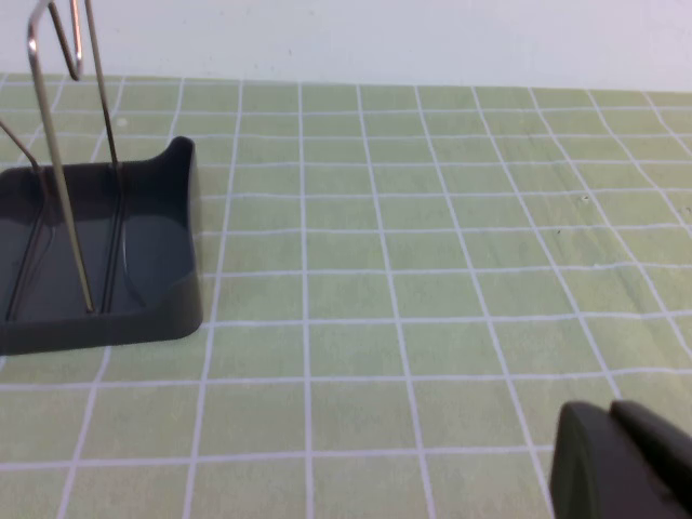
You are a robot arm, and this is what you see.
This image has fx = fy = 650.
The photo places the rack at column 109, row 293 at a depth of thirty-five centimetres.
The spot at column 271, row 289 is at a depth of thirty-six centimetres.
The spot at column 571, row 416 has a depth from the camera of eleven centimetres.
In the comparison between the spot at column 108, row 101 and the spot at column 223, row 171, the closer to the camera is the spot at column 223, row 171.
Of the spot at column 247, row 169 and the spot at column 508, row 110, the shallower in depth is the spot at column 247, row 169.
